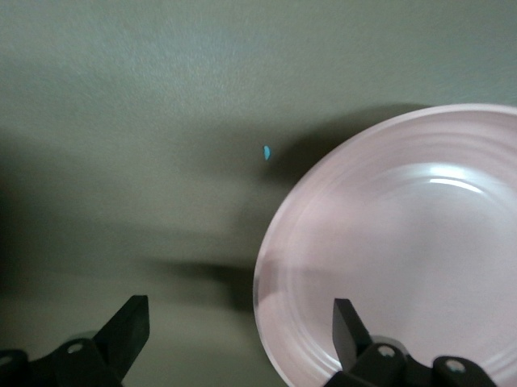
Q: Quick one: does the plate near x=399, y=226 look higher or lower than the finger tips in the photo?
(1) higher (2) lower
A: (1) higher
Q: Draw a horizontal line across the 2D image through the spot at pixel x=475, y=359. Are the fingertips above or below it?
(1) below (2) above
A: (2) above
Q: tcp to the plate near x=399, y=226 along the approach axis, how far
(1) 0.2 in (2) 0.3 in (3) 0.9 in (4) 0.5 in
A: (3) 0.9 in
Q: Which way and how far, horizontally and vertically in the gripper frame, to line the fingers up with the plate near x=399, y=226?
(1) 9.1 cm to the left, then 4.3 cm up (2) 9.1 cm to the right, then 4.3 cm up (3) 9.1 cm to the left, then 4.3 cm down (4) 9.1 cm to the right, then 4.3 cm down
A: (2) 9.1 cm to the right, then 4.3 cm up
